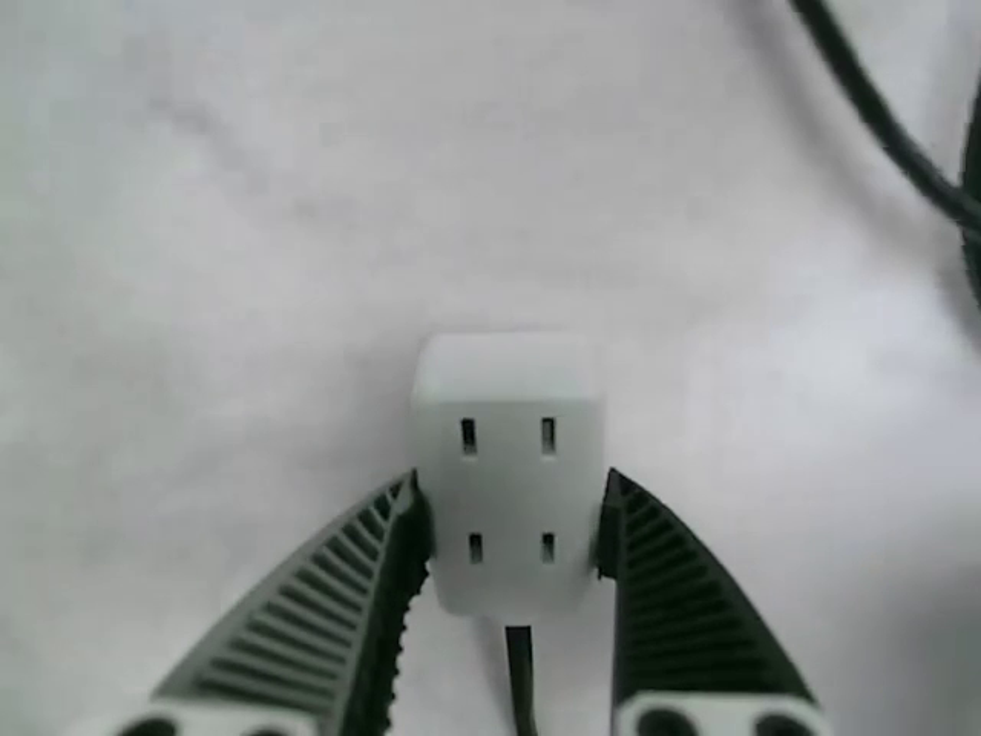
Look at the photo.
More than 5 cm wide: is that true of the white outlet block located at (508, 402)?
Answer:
No.
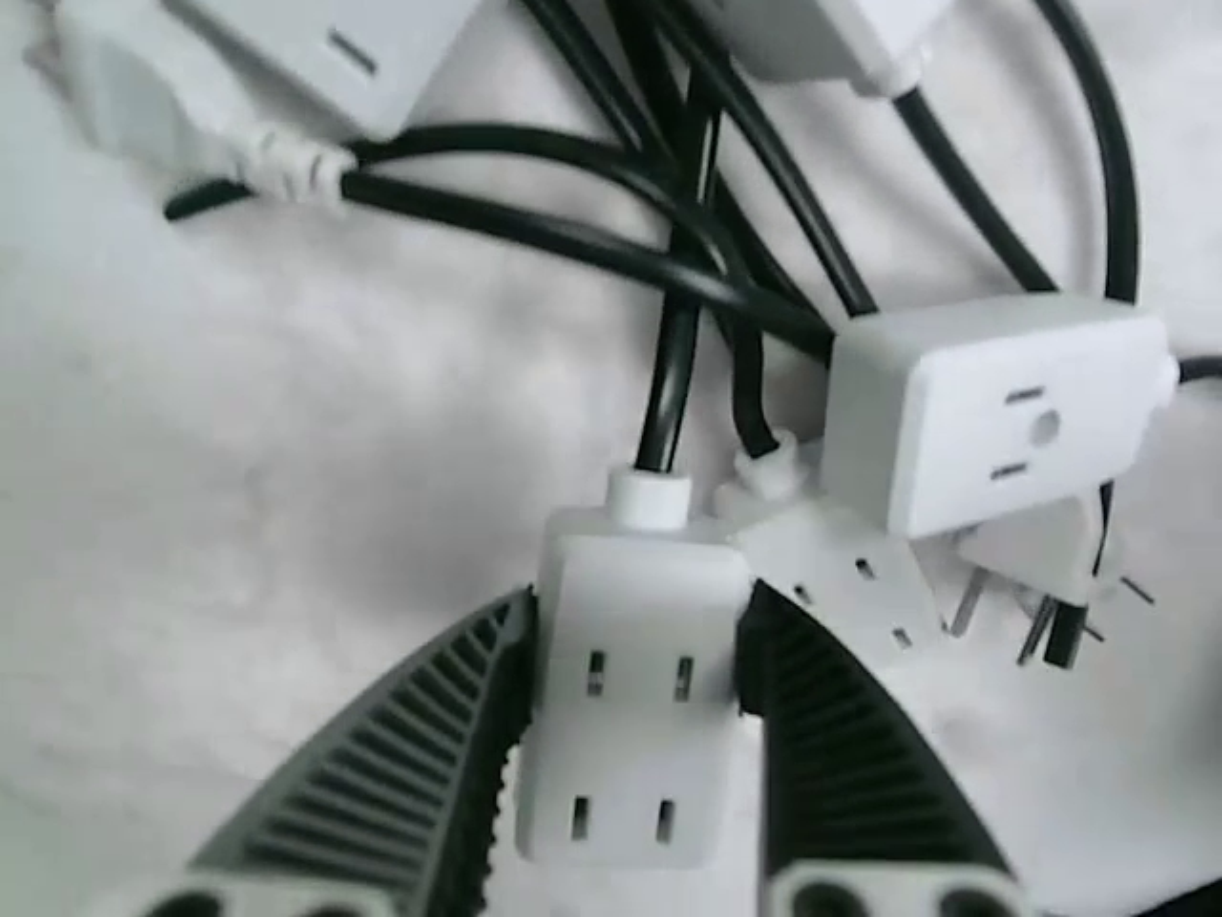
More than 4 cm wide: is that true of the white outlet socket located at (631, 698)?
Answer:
No.
